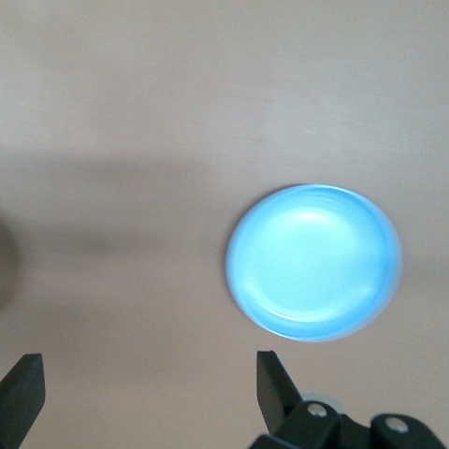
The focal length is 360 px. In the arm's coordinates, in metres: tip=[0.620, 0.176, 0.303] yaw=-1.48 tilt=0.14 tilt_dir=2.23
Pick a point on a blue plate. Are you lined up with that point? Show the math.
Blue plate: pixel (314, 253)
Going straight down, the gripper lands at: (191, 227)
Gap right in the image ≈ 0.153 m
Gap up in the image ≈ -0.030 m
Image right, in the arm's axes = (cos(yaw), sin(yaw)) = (cos(-1.48), sin(-1.48)) = (0.091, -0.996)
Image up, in the arm's axes = (-sin(yaw), cos(yaw)) = (0.996, 0.091)
Move = gap right * image right + gap up * image up = 0.153 * (0.091, -0.996) + (-0.030) * (0.996, 0.091) = (-0.016, -0.155) m
Target = tip + move = (0.620, 0.176) + (-0.016, -0.155) = (0.604, 0.021) m
Length of the move = sqrt((-0.016)^2 + (-0.155)^2) = 0.156 m
Lined up (within 0.02 m)? 0.156 >= 0.02, so no
